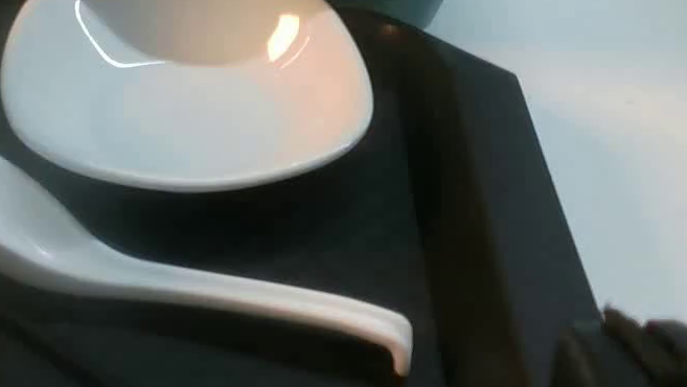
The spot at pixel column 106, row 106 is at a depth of 33.1 centimeters.
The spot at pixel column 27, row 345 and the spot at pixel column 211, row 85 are 12.9 centimeters apart.
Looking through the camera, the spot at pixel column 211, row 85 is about 34.9 centimeters away.
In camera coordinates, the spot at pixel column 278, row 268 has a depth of 29.1 centimeters.
